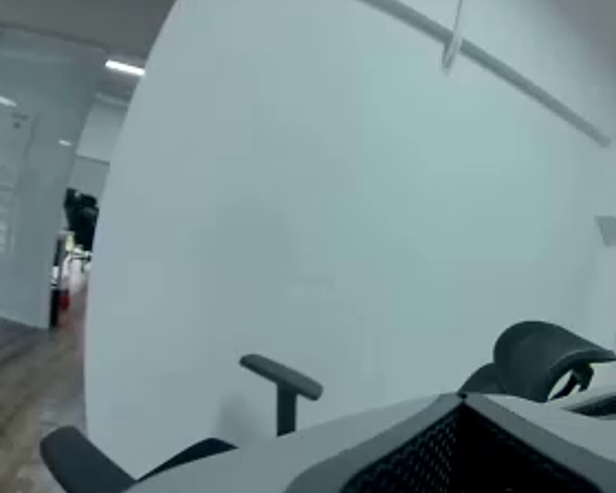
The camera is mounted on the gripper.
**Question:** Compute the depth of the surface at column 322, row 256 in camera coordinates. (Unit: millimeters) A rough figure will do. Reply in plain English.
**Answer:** Roughly 1182 millimetres from the viewpoint.

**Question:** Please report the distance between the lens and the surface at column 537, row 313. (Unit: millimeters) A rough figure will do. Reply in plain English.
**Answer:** It's roughly 1357 millimetres from the lens.

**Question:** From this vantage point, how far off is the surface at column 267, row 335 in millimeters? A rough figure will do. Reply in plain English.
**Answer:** Approximately 1171 millimetres.

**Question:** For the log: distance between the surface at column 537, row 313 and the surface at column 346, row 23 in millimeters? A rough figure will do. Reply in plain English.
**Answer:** It comes to 1574 millimetres.

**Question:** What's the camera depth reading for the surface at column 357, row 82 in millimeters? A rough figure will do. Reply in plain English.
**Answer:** I'd say 1157 millimetres.

